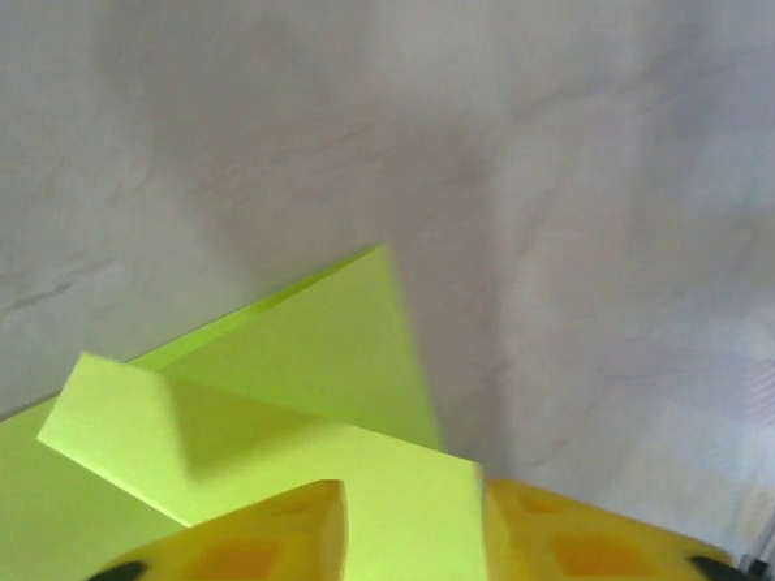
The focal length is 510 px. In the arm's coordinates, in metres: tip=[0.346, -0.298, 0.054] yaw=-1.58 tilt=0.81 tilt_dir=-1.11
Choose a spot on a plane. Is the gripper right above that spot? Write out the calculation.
Plane: at (300, 431)
Where the gripper would land: (324, 462)
Offset right in the image ≈ -0.005 m
Offset up in the image ≈ 0.008 m
Image right, in the arm's axes = (cos(yaw), sin(yaw)) = (cos(-1.58), sin(-1.58)) = (-0.009, -1.000)
Image up, in the arm's axes = (-sin(yaw), cos(yaw)) = (1.000, -0.009)
Move = offset right · image right + offset up · image up = -0.005 · (-0.009, -1.000) + 0.008 · (1.000, -0.009) = (0.008, 0.005) m
New position = tip + move = (0.346, -0.298) + (0.008, 0.005) = (0.354, -0.293) m
Length of the move = √(0.008² + 0.005²) = 0.009 m
Lined up (within 0.02 m)? 0.009 < 0.02, so yes
